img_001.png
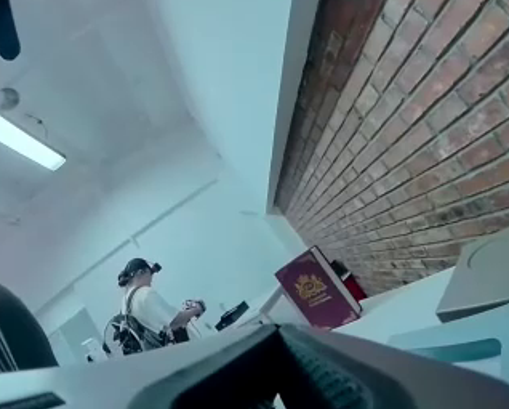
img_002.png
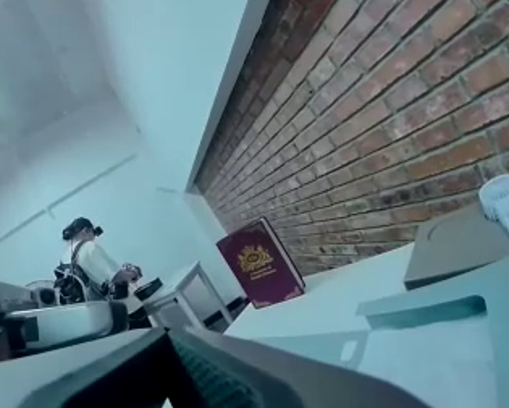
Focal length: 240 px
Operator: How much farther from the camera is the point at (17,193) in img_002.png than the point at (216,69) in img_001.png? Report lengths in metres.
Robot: 0.74 metres
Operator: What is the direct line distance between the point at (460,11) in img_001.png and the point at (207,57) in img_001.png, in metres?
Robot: 1.15 metres
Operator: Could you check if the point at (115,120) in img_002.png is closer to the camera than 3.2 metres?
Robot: yep
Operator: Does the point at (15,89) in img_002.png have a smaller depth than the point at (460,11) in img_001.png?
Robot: nope
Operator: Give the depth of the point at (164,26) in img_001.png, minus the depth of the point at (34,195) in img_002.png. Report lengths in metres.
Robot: -0.44 metres
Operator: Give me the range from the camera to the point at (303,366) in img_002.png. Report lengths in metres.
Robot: 0.08 metres
